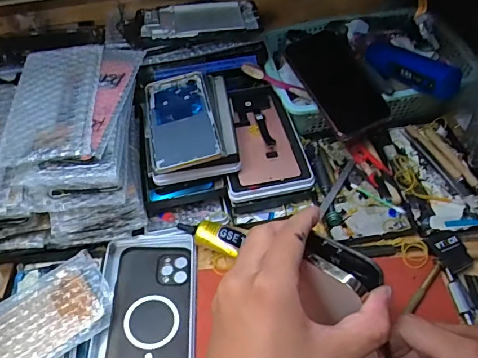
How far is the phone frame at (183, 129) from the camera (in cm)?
49.3
